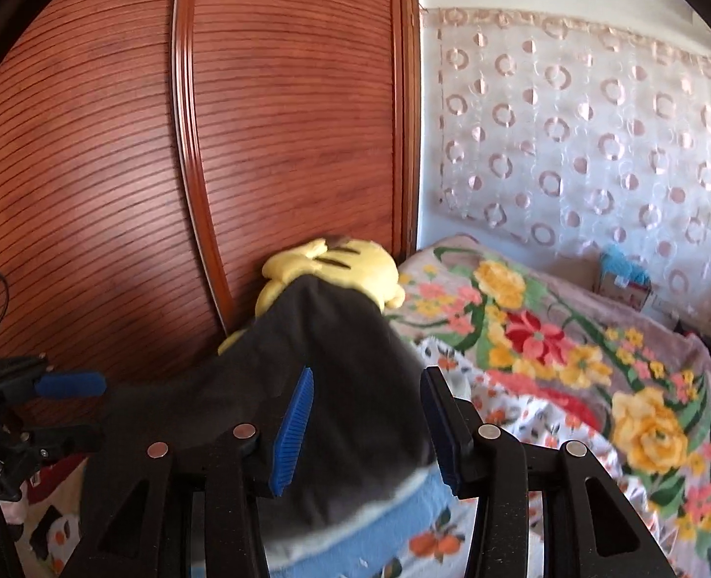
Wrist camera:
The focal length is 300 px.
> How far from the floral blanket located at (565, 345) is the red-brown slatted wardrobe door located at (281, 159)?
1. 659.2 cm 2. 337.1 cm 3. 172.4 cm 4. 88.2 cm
4. 88.2 cm
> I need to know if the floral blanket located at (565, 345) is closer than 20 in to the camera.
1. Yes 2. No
2. No
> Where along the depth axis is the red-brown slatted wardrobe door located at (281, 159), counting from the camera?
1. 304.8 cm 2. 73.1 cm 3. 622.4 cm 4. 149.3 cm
2. 73.1 cm
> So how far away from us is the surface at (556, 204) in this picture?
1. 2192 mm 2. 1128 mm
2. 1128 mm
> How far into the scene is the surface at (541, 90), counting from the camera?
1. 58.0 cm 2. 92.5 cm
2. 92.5 cm
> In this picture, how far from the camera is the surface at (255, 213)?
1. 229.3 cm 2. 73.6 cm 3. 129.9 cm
2. 73.6 cm
